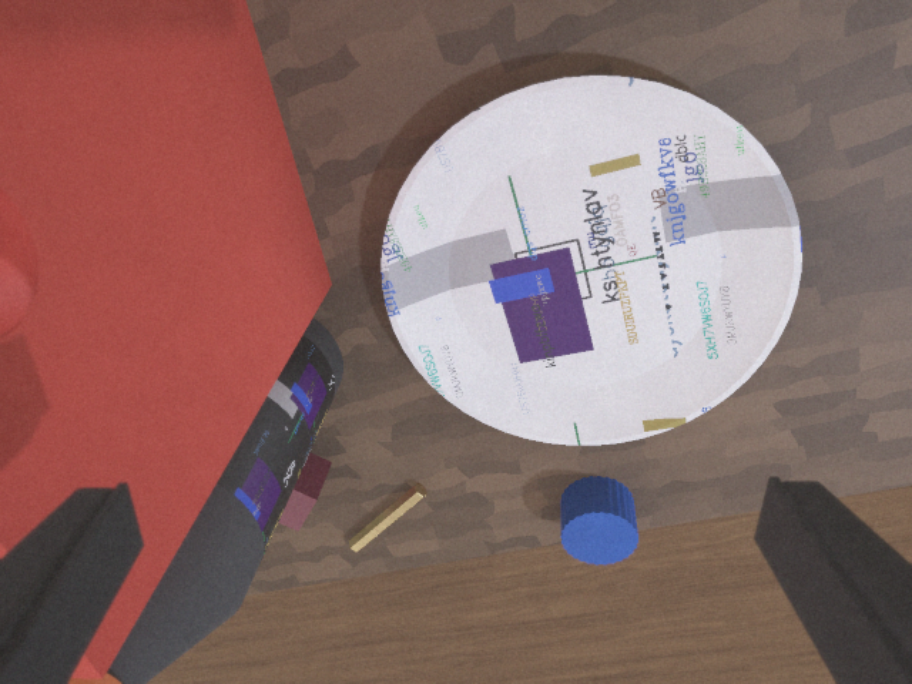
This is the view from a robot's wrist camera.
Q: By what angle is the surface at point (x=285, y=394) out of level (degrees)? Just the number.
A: 90
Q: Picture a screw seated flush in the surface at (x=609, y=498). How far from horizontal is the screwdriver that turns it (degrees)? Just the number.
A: 0
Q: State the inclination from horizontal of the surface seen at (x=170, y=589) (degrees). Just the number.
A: 64
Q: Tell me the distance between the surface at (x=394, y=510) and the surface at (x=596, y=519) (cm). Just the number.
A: 10.6
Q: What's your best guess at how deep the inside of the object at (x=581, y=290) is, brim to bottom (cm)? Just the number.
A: 1.0
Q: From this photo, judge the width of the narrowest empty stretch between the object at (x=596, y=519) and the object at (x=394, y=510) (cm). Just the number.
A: 6.9
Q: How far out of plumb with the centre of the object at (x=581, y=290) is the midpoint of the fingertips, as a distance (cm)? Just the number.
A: 5.1
